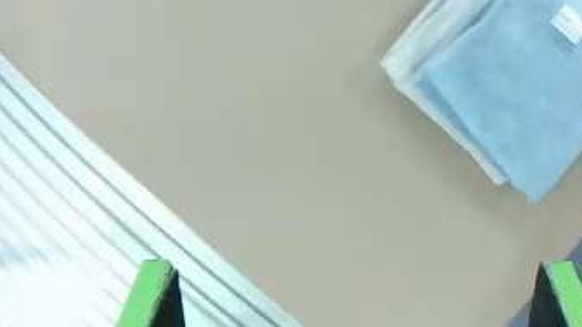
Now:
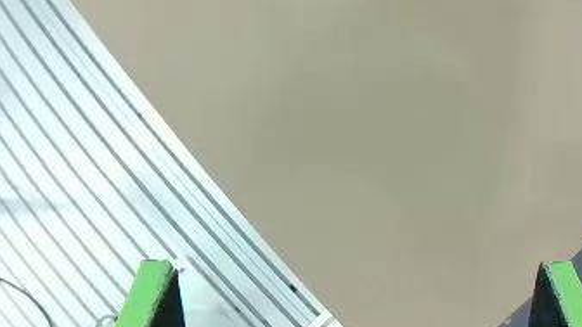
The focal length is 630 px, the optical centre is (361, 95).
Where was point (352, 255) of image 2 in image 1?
[329, 274]
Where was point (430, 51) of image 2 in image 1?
[380, 42]
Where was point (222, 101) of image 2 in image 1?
[168, 131]
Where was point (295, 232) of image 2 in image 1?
[265, 258]
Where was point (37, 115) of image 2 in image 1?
[10, 165]
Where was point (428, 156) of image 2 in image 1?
[395, 158]
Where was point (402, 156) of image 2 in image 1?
[366, 162]
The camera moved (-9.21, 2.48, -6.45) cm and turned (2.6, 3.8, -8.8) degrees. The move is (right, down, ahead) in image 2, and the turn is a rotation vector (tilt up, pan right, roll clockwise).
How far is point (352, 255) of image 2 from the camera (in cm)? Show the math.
Same point in image 1: (329, 274)
Lens distortion: small
Corrected for the turn = (329, 274) rotated by (-2.6, -3.8, 8.8) degrees = (256, 296)
Shift in x = 256 − 352 = -96 px
Pixels from centre = 256 − 361 = -105 px
Depth = (focal length × move right − pixels from centre × move ahead) ÷ shift = (630 × (-9.21) − (-105) × (-6.45)) ÷ (-96) = (-5802.3 − 677.25) ÷ (-96) = -6479.55 ÷ (-96) = 67.5 cm
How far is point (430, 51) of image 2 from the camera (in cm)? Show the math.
Same point in image 1: (380, 42)
Lens distortion: small
Corrected for the turn = (380, 42) rotated by (-2.6, -3.8, 8.8) degrees = (344, 71)
Shift in x = 344 − 430 = -86 px
Pixels from centre = 344 − 361 = -17 px
Depth = (focal length × move right − pixels from centre × move ahead) ÷ shift = (630 × (-9.21) − (-17) × (-6.45)) ÷ (-86) = (-5802.3 − 109.65) ÷ (-86) = -5911.95 ÷ (-86) = 68.7 cm
